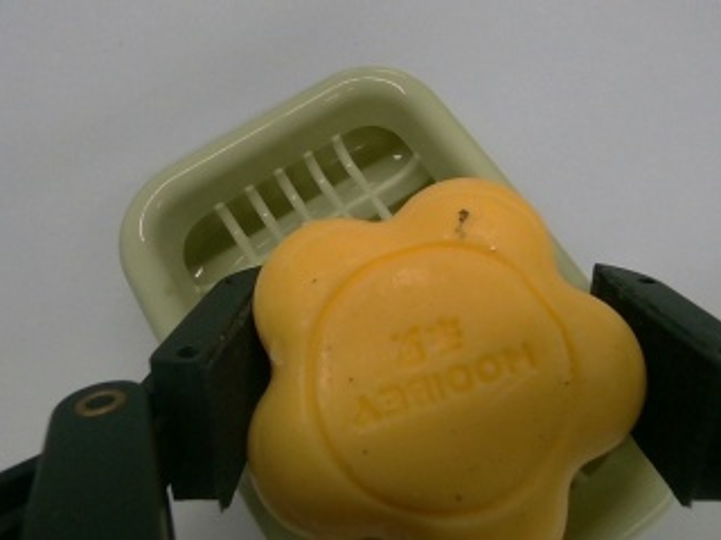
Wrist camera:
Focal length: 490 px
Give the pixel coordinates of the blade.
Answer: Blade not visible
Locate the flower-shaped soap with one point.
Answer: (444, 372)
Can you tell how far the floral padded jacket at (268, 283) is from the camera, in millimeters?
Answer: Not in frame
